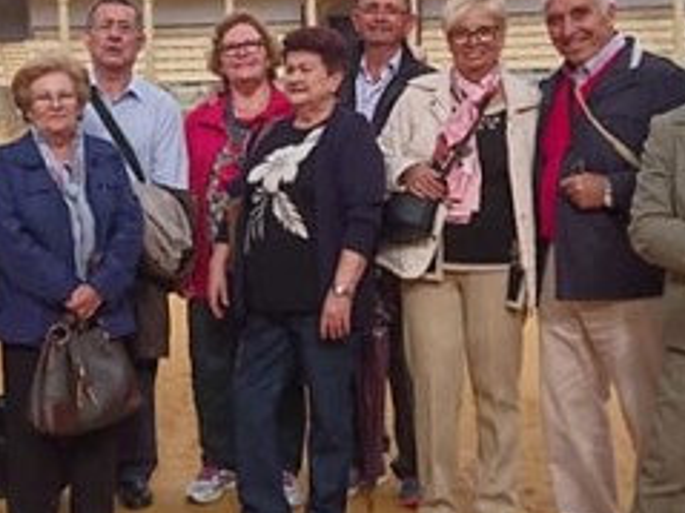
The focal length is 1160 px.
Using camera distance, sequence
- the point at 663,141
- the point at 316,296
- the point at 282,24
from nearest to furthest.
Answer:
the point at 663,141 → the point at 316,296 → the point at 282,24

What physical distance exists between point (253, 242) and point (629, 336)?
1287mm

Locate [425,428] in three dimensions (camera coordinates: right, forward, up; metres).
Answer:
(0.28, 4.10, -0.59)

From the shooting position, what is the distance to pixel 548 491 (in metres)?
4.98

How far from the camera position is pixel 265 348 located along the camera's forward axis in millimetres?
4135

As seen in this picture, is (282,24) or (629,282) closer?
(629,282)

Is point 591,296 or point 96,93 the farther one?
point 96,93

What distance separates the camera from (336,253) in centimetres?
398

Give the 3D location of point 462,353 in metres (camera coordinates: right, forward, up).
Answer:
(0.41, 4.12, -0.34)

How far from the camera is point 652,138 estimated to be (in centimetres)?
339

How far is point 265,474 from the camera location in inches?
167

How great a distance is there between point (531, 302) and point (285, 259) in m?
0.85

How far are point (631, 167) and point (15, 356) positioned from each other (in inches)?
84.8

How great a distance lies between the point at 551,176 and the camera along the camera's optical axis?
3913 mm

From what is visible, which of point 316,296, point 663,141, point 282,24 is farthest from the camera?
point 282,24

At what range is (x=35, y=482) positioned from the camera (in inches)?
160

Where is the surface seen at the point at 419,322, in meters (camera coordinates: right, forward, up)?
(0.26, 4.08, -0.23)

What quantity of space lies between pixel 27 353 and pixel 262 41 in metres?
1.47

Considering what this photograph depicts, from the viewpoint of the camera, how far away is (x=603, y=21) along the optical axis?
3791 millimetres

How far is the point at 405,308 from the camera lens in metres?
4.15

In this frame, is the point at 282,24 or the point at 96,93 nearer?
the point at 96,93

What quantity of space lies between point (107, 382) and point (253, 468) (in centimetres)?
66

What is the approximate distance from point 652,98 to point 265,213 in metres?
1.33
